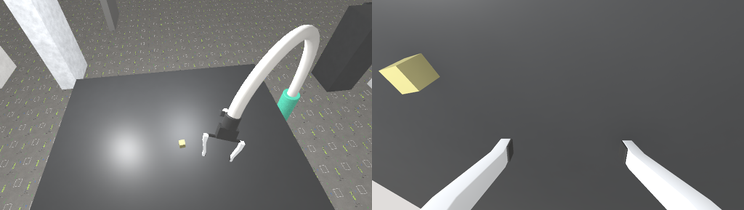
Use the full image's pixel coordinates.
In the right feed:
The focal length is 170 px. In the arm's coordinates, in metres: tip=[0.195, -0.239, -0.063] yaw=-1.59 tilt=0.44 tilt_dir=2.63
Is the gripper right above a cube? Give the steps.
Cube: at (410, 74)
Going straight down, the gripper lands at: (569, 131)
Error right in the image ≈ -0.146 m
Error up in the image ≈ 0.063 m
Image right, in the arm's axes = (cos(yaw), sin(yaw)) = (cos(-1.59), sin(-1.59)) = (-0.019, -1.000)
Image up, in the arm's axes = (-sin(yaw), cos(yaw)) = (1.000, -0.019)
Move = error right × image right + error up × image up = -0.146 × (-0.019, -1.000) + 0.063 × (1.000, -0.019) = (0.066, 0.145) m
New position = tip + move = (0.195, -0.239) + (0.066, 0.145) = (0.261, -0.094) m
Distance to move = √(0.066² + 0.145²) = 0.159 m
Lined up (within 0.02 m)? 0.159 ≥ 0.02, so no
